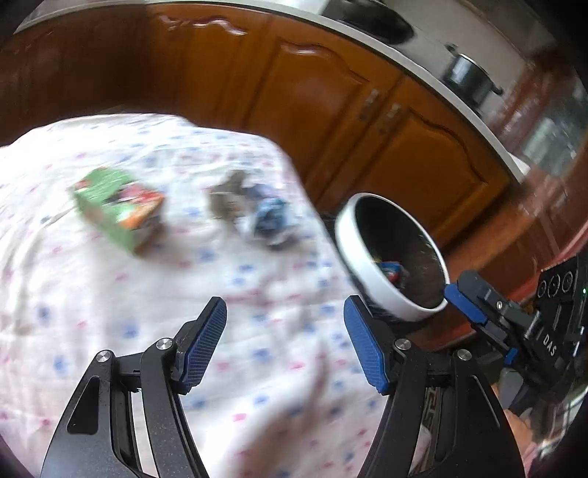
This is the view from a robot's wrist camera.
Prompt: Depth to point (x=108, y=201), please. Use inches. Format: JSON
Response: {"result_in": 5.4}

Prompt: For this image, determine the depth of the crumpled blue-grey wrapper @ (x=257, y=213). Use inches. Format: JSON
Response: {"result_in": 7.5}

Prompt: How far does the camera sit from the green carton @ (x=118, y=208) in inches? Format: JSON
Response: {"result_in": 5.4}

